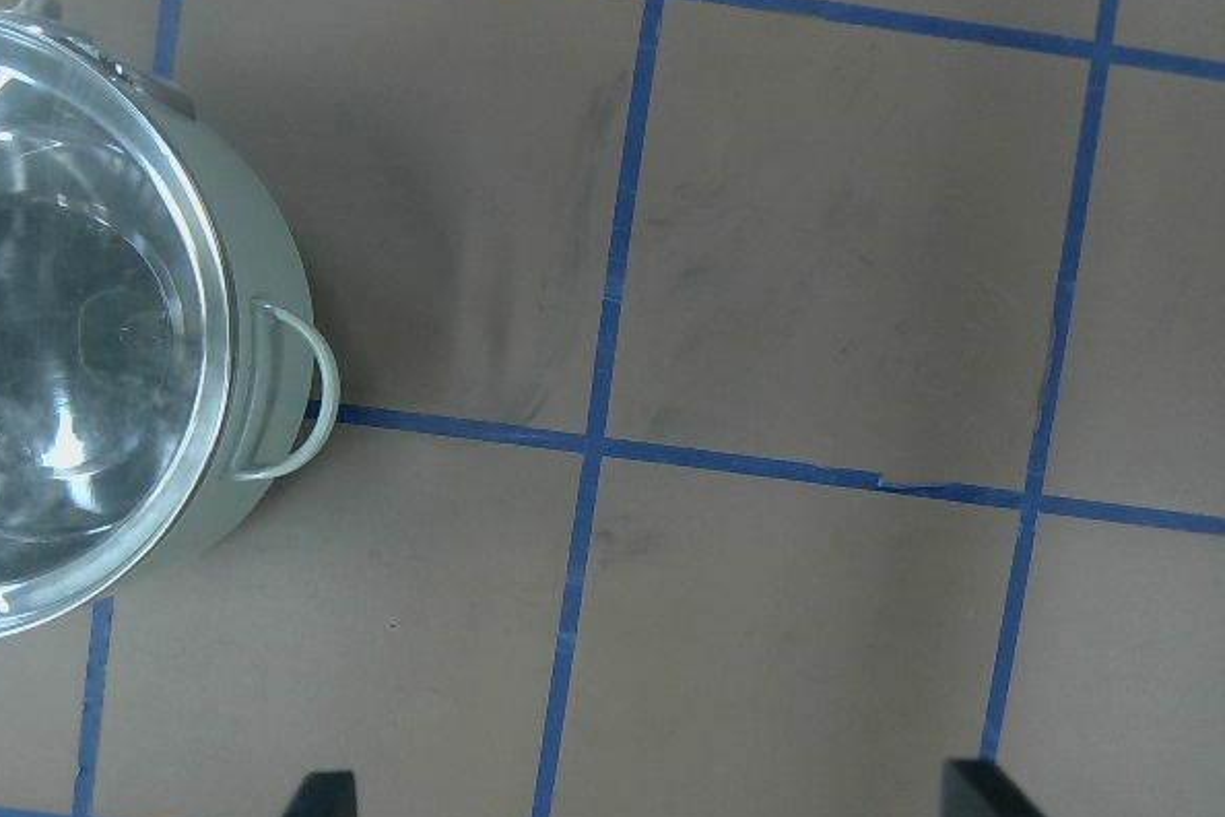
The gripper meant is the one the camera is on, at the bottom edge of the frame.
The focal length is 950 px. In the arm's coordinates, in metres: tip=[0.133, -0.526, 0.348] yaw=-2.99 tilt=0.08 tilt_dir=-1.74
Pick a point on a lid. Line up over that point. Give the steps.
Lid: at (67, 318)
Where the gripper would land: (579, 534)
Error right in the image ≈ -0.230 m
Error up in the image ≈ 0.111 m
Image right, in the arm's axes = (cos(yaw), sin(yaw)) = (cos(-2.99), sin(-2.99)) = (-0.989, -0.151)
Image up, in the arm's axes = (-sin(yaw), cos(yaw)) = (0.151, -0.989)
Move = error right × image right + error up × image up = -0.230 × (-0.989, -0.151) + 0.111 × (0.151, -0.989) = (0.244, -0.075) m
Goal = tip + move = (0.133, -0.526) + (0.244, -0.075) = (0.377, -0.601) m
Distance to move = √(0.244² + (-0.075)²) = 0.255 m
Lined up before the move (within 0.02 m)? 0.255 ≥ 0.02, so no
